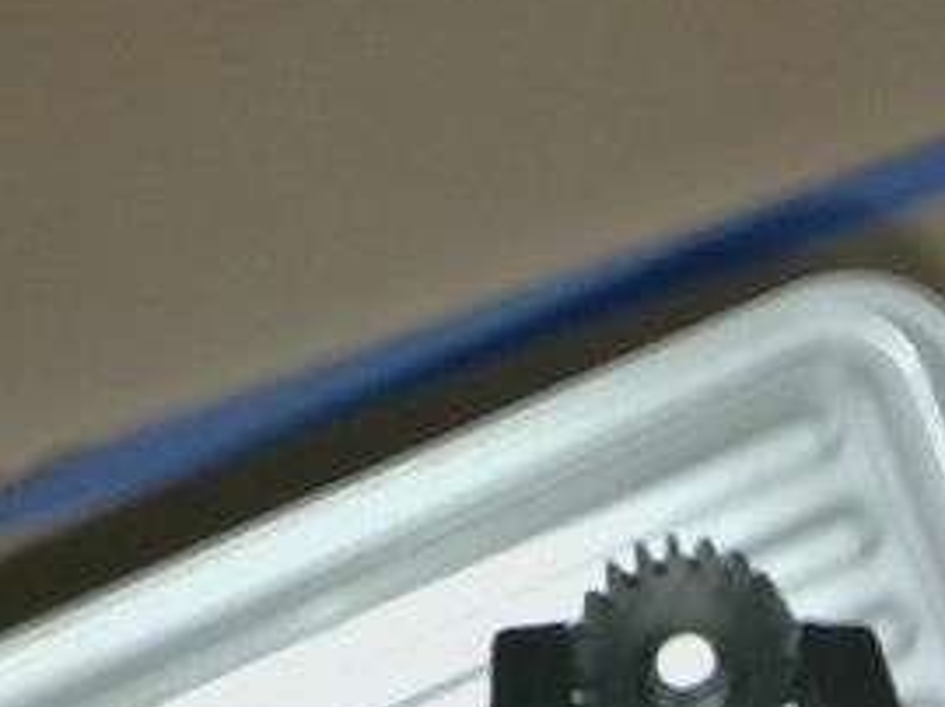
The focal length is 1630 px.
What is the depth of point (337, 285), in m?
0.287
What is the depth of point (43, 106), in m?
0.278
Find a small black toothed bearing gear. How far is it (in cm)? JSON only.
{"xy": [684, 649], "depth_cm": 15.3}
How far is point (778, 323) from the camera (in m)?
0.291
